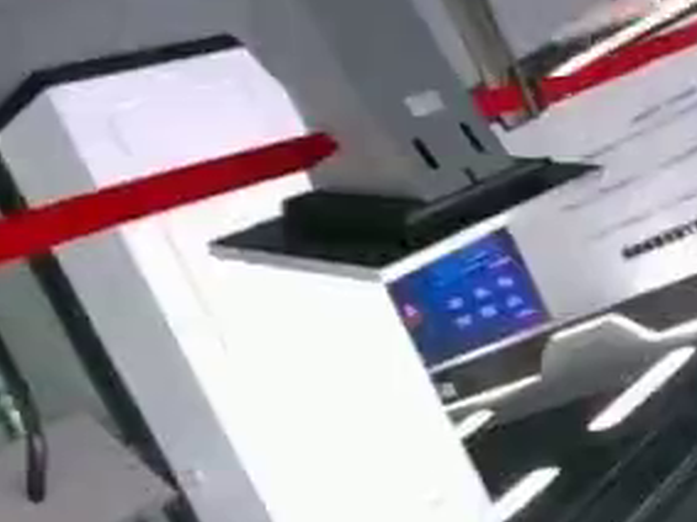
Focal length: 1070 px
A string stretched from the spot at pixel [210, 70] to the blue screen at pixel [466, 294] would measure 441cm.
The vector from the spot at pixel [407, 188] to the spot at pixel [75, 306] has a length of 258cm.
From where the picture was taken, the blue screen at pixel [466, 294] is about 796cm away.
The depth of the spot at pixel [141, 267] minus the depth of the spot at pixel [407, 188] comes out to 208cm.
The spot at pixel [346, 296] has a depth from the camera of 380cm.
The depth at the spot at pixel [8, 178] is 379cm.
